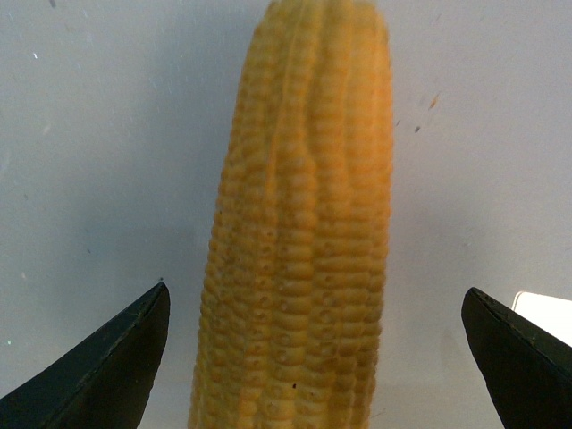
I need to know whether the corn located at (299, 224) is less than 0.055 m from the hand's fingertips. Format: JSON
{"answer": true}
